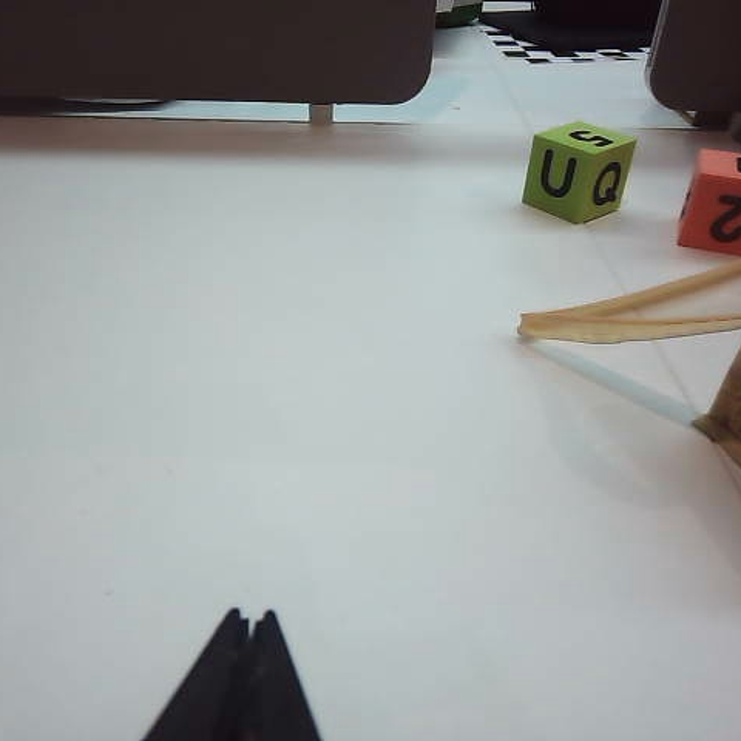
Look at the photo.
Q: Measure the width of the green block at (581, 161) from the image. Answer in centimetres.
A: 6.9
Q: Could you work out the distance between the green block at (581, 161) and the orange block at (735, 189) (centimetres)?
A: 9.6
Q: If I'm looking through this camera, how far away is the green block at (581, 161) (centimetres)?
A: 48.1
